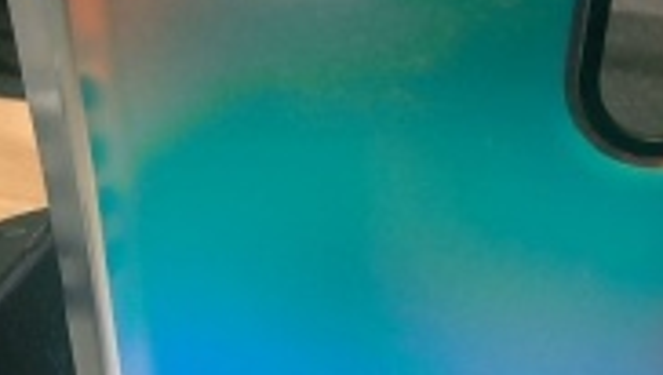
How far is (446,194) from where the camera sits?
0.257 ft

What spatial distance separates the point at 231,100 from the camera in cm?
7.5

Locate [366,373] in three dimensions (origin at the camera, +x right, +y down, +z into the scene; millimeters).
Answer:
(4, 20, 86)

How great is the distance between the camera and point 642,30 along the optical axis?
1.348 metres

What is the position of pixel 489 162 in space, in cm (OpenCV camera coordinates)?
(1.5, -0.2, 7.7)

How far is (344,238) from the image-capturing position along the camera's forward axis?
8.0 centimetres

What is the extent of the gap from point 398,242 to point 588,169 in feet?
0.064

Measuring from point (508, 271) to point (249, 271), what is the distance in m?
0.027

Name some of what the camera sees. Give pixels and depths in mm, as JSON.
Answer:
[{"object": "translucent iridescent phone case", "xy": [398, 285], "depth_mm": 82}]

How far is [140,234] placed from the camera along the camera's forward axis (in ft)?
0.262

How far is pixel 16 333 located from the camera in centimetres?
8.1

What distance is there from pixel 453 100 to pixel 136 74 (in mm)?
29

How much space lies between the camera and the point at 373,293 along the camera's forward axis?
0.270ft

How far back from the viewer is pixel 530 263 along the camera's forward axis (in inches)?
3.16
